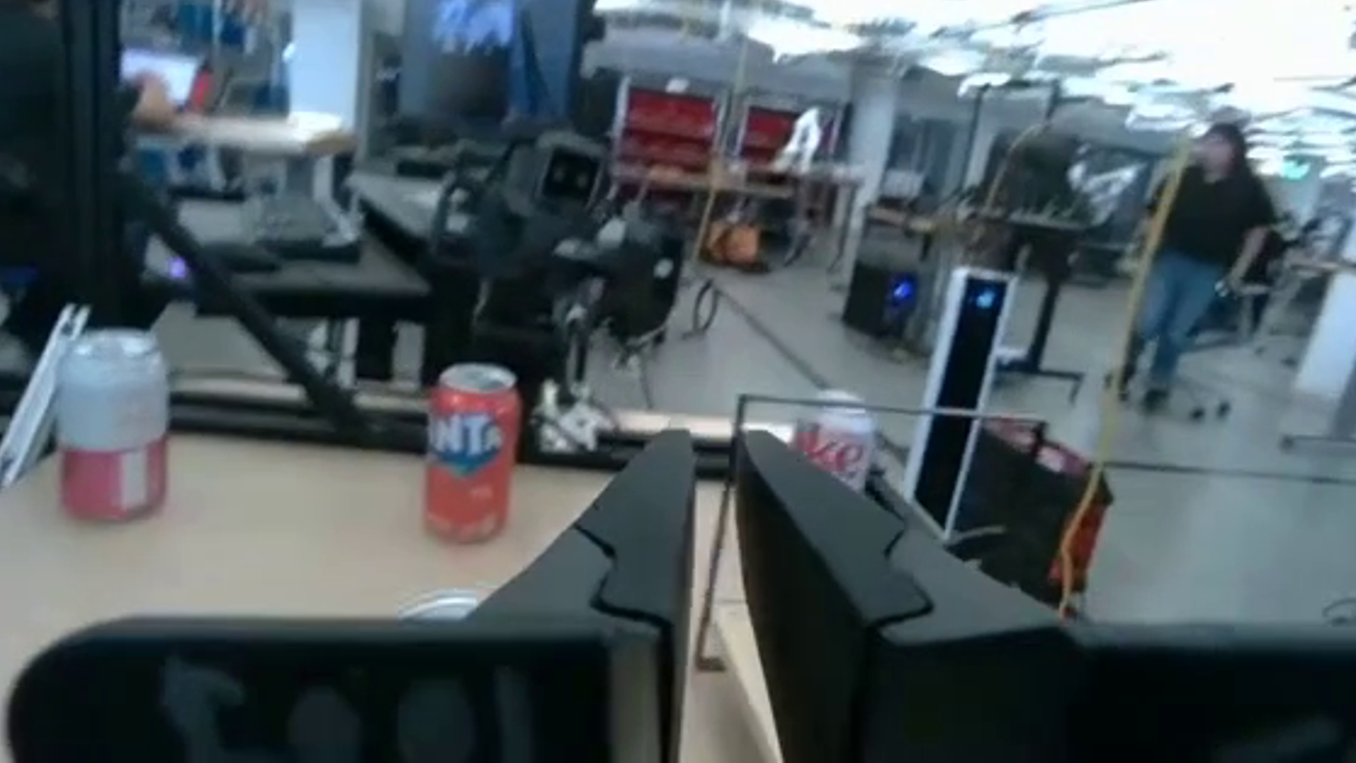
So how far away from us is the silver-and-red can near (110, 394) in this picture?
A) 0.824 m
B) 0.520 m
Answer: B) 0.520 m
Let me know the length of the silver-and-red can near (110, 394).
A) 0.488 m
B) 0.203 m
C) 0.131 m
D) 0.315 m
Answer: C) 0.131 m
